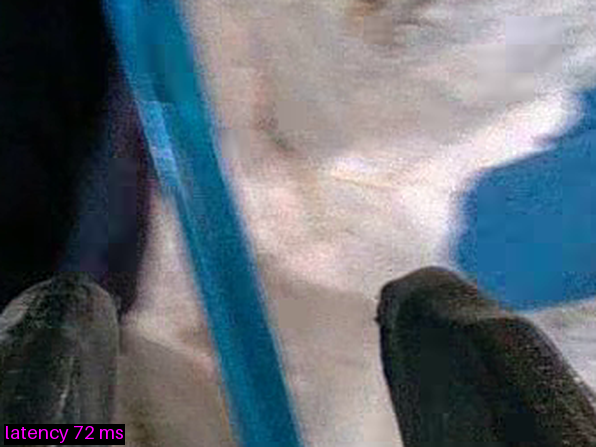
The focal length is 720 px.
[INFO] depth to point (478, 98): 107.9 centimeters
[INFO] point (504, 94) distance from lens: 109.9 centimeters
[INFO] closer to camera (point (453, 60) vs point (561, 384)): Point (561, 384)
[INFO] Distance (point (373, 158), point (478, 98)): 21.1 centimeters
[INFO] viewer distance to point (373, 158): 97.4 centimeters
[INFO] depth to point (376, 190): 95.2 centimeters
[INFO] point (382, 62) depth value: 105.3 centimeters
